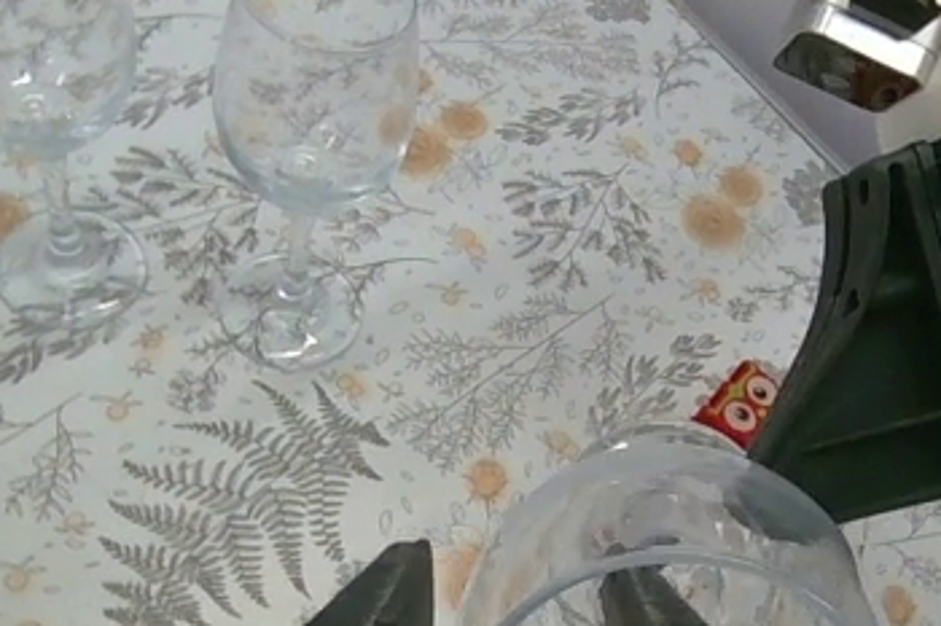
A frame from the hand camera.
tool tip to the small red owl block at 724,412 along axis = 28.2 cm
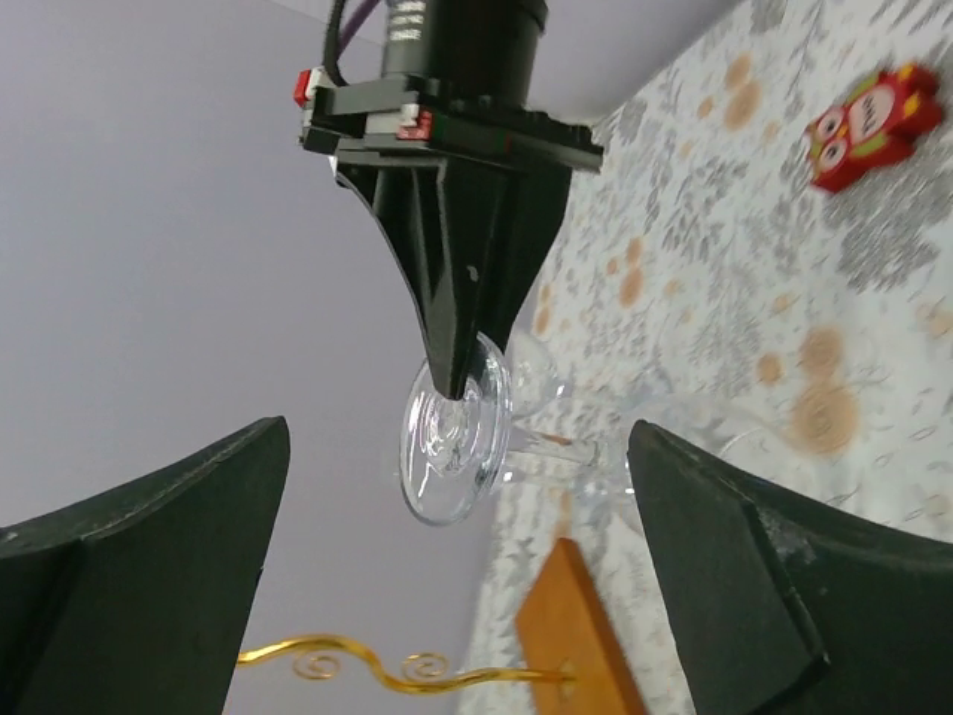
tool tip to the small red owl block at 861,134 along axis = 23.7 cm
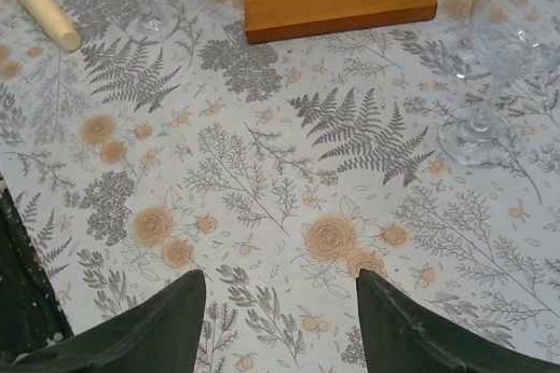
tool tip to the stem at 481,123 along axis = 23.9 cm
